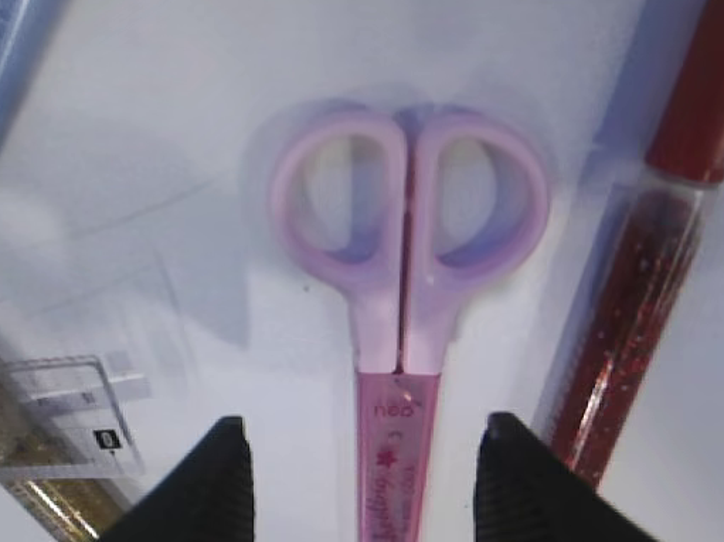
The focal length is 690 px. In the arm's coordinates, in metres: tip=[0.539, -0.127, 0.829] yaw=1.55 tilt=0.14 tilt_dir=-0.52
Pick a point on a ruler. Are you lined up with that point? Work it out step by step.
Ruler: pixel (30, 421)
Spot straight below the gripper: (367, 342)
Gap right in the picture ~ -0.075 m
Gap up in the picture ~ -0.022 m
Picture right, in the arm's axes = (cos(yaw), sin(yaw)) = (cos(1.55), sin(1.55)) = (0.021, 1.000)
Picture up, in the arm's axes = (-sin(yaw), cos(yaw)) = (-1.000, 0.021)
Move = gap right * picture right + gap up * picture up = -0.075 * (0.021, 1.000) + (-0.022) * (-1.000, 0.021) = (0.020, -0.075) m
Target = tip + move = (0.539, -0.127) + (0.020, -0.075) = (0.559, -0.202) m
Length of the move = sqrt(0.020**2 + (-0.075)**2) = 0.078 m
Lined up (within 0.02 m)? 0.078 >= 0.02, so no
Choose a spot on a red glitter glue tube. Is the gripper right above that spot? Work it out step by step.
Red glitter glue tube: pixel (687, 153)
Spot straight below the gripper: (367, 342)
Gap right in the picture ~ 0.054 m
Gap up in the picture ~ 0.042 m
Picture right, in the arm's axes = (cos(yaw), sin(yaw)) = (cos(1.55), sin(1.55)) = (0.021, 1.000)
Picture up, in the arm's axes = (-sin(yaw), cos(yaw)) = (-1.000, 0.021)
Move = gap right * picture right + gap up * picture up = 0.054 * (0.021, 1.000) + 0.042 * (-1.000, 0.021) = (-0.041, 0.055) m
Target = tip + move = (0.539, -0.127) + (-0.041, 0.055) = (0.498, -0.072) m
Length of the move = sqrt((-0.041)**2 + 0.055**2) = 0.069 m
Lined up (within 0.02 m)? 0.069 >= 0.02, so no
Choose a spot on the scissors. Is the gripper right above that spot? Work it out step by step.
Scissors: pixel (408, 287)
Spot straight below the gripper: (367, 342)
Gap right in the picture ~ 0.008 m
Gap up in the picture ~ 0.012 m
Picture right, in the arm's axes = (cos(yaw), sin(yaw)) = (cos(1.55), sin(1.55)) = (0.021, 1.000)
Picture up, in the arm's axes = (-sin(yaw), cos(yaw)) = (-1.000, 0.021)
Move = gap right * picture right + gap up * picture up = 0.008 * (0.021, 1.000) + 0.012 * (-1.000, 0.021) = (-0.012, 0.008) m
Target = tip + move = (0.539, -0.127) + (-0.012, 0.008) = (0.527, -0.119) m
Length of the move = sqrt((-0.012)**2 + 0.008**2) = 0.014 m
Lined up (within 0.02 m)? 0.014 < 0.02, so yes
